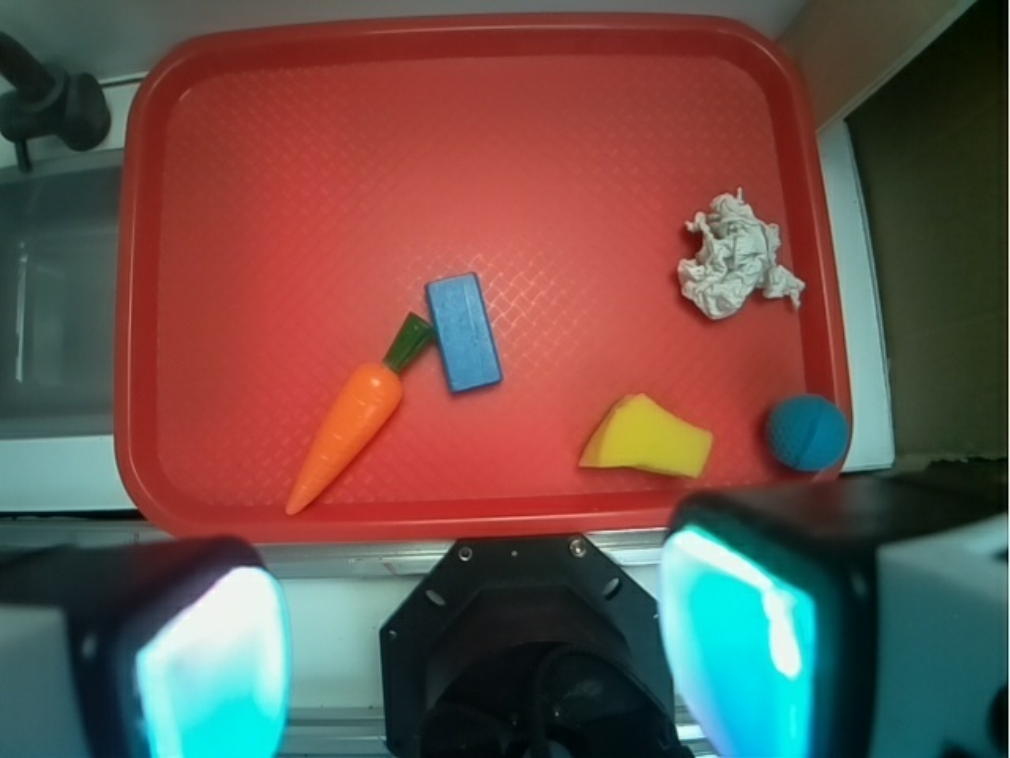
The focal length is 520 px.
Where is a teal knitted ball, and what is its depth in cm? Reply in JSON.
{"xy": [808, 431], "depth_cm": 27.7}
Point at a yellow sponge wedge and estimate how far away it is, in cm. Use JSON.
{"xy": [647, 439], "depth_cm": 28.3}
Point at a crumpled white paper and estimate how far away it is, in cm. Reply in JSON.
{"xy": [736, 258], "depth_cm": 29.5}
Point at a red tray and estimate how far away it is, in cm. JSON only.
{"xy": [283, 157], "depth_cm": 31.2}
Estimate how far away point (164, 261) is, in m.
0.305
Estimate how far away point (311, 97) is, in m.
0.316
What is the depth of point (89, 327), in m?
0.312
